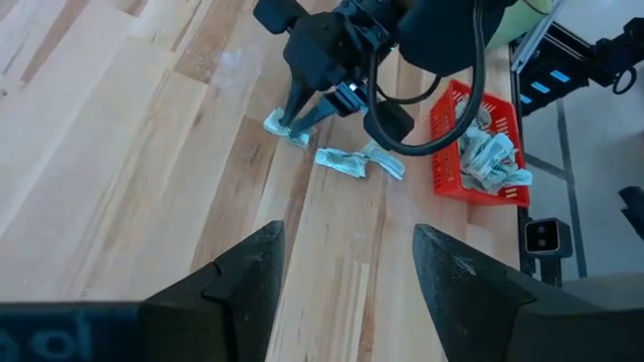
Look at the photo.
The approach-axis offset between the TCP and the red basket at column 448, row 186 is 0.267 m.
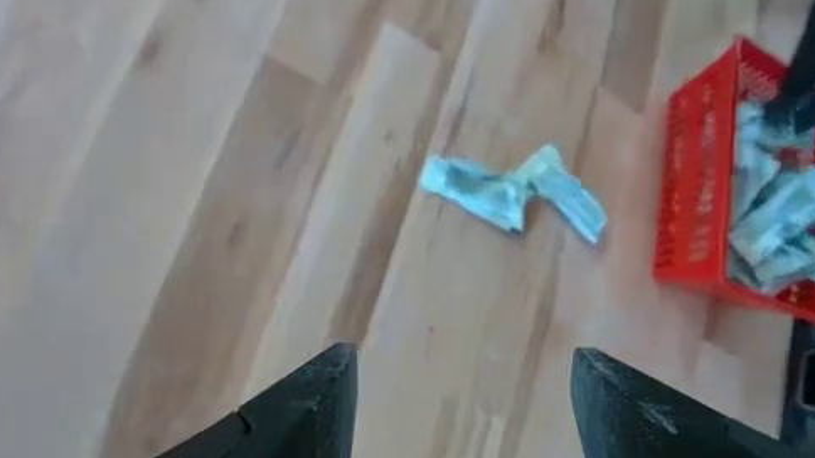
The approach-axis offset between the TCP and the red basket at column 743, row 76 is 0.262 m.
